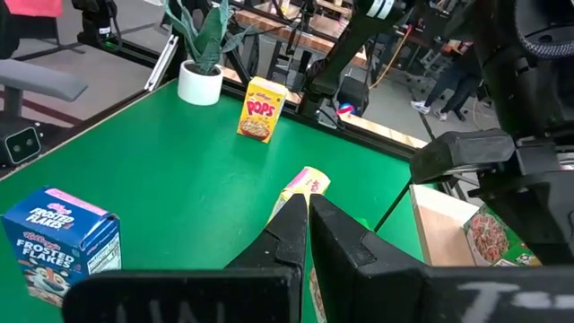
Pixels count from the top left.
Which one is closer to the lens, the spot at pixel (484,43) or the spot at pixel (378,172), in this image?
the spot at pixel (484,43)

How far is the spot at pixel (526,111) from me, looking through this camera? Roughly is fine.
approximately 7 inches

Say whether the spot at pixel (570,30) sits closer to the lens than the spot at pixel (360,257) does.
no

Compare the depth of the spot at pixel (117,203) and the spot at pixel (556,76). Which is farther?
the spot at pixel (117,203)

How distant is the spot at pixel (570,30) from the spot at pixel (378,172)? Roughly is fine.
approximately 24 inches

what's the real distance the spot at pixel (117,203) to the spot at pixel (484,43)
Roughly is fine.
approximately 18 inches

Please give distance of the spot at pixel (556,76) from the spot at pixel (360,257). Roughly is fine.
approximately 8 inches

